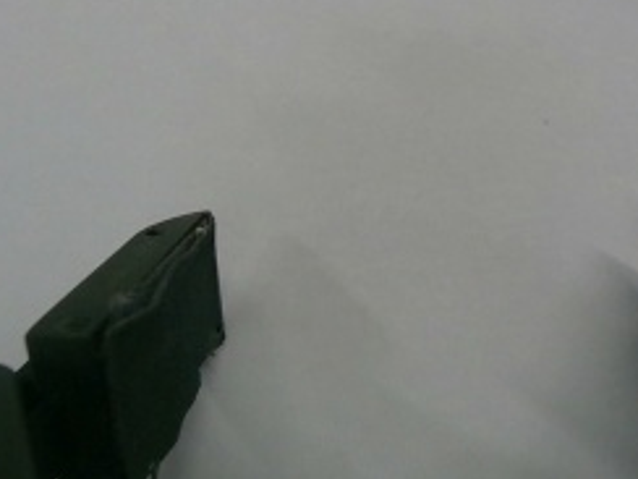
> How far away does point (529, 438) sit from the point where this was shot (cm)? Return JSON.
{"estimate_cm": 9.3}
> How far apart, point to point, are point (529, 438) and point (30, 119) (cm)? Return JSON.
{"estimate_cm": 12.4}
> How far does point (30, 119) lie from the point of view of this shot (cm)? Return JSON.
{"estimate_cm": 13.5}
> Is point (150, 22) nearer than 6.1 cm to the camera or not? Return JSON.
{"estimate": false}
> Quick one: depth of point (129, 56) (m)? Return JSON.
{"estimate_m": 0.141}
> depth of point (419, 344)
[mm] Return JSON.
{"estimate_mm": 102}
